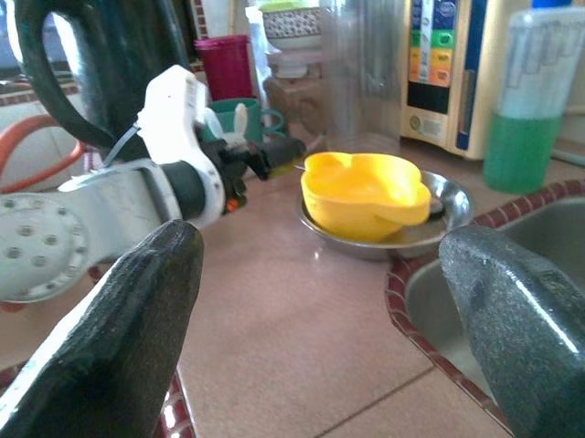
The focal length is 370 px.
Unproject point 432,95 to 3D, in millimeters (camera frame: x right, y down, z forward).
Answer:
(173, -146, 448)

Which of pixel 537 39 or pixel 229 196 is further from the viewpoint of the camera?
pixel 537 39

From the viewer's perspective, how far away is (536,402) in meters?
0.066

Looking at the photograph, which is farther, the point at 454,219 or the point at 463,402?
the point at 454,219

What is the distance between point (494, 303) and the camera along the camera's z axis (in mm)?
76

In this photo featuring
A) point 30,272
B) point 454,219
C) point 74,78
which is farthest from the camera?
point 74,78

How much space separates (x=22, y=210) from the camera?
18.6cm

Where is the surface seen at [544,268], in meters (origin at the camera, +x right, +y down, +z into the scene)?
(0.049, 0.011, 0.070)

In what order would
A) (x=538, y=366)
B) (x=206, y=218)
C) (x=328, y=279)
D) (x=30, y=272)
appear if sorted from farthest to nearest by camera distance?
(x=328, y=279) > (x=206, y=218) > (x=30, y=272) > (x=538, y=366)

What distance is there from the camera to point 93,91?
0.449 meters

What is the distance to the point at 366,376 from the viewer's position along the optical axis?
224 millimetres

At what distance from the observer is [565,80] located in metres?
0.335

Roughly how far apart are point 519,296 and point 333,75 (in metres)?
0.412

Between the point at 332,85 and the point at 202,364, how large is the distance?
344mm

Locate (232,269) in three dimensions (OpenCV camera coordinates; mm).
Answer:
(-54, 50, 330)

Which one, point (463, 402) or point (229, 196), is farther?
point (229, 196)

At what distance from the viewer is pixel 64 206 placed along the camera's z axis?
200 mm

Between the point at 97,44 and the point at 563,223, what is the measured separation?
22.32 inches

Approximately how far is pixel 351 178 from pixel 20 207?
28.3cm

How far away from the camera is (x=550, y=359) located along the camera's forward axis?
6.2 cm

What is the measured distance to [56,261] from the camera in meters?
0.195

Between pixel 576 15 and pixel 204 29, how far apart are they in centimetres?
76.1

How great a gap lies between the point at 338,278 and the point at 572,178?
12.46 inches
